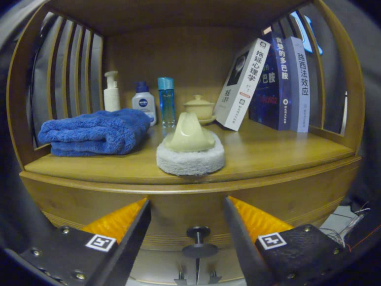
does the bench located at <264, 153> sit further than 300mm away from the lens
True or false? false
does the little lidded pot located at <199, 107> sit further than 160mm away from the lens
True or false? true
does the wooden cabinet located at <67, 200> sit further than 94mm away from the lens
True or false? true
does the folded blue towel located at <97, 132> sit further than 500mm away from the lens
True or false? false
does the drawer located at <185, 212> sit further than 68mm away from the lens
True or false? true
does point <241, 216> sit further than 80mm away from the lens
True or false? true
